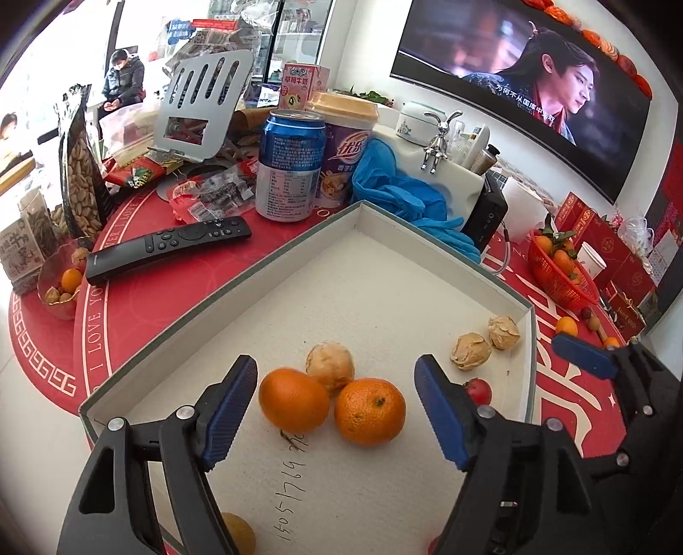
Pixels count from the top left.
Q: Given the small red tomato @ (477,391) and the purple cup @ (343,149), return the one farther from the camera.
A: The purple cup.
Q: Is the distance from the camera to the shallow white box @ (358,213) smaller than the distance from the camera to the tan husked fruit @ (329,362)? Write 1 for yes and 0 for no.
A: 0
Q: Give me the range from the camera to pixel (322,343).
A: Approx. 14.9 cm.
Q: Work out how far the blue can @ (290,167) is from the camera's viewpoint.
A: Approx. 21.7 cm.
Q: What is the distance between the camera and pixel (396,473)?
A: Approx. 12.1 cm.
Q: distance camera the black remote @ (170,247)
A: Approx. 18.5 cm.
